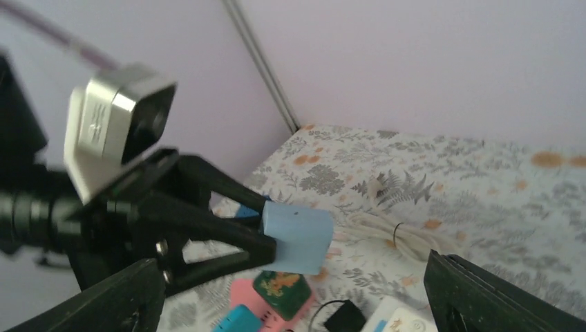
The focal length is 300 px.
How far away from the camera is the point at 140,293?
0.276 feet

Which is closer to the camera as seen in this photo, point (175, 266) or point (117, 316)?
point (117, 316)

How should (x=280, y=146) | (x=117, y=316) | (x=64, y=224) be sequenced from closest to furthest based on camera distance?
(x=117, y=316)
(x=64, y=224)
(x=280, y=146)

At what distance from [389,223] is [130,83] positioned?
1.348 feet

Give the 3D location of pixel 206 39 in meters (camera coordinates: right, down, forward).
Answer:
(-0.220, -0.324, 0.739)

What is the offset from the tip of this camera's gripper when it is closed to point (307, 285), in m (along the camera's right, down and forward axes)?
(0.016, 0.129, 0.319)

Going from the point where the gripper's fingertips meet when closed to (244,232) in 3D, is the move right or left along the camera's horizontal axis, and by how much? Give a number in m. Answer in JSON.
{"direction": "left", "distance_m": 0.030}

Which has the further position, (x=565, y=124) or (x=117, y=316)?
(x=565, y=124)

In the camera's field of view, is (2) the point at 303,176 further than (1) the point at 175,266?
Yes

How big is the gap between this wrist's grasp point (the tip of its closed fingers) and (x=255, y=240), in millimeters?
75

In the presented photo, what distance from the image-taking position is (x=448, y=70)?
1.674 feet

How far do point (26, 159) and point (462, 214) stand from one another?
514mm

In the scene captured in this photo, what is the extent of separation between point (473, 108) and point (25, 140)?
603mm

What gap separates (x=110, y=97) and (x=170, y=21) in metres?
0.658

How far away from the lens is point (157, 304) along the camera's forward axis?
9.5 cm

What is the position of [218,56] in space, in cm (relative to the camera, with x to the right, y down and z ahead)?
(-19.6, -29.1, 76.7)

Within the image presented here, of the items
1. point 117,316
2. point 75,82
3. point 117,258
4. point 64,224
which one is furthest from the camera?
point 75,82

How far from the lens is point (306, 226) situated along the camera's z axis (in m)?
0.175

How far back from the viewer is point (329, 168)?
0.698 meters

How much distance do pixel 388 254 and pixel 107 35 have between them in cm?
68.7

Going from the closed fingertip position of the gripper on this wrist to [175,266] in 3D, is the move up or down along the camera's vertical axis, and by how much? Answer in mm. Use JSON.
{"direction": "down", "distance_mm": 24}

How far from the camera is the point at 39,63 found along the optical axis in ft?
1.800

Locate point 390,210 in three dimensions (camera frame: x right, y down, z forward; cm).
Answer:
(17.1, 7.4, 52.4)

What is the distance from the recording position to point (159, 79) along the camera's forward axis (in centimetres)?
15.9

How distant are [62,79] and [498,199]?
80.6 centimetres

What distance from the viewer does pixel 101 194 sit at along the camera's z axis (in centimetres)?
15.9

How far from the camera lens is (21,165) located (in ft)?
0.601
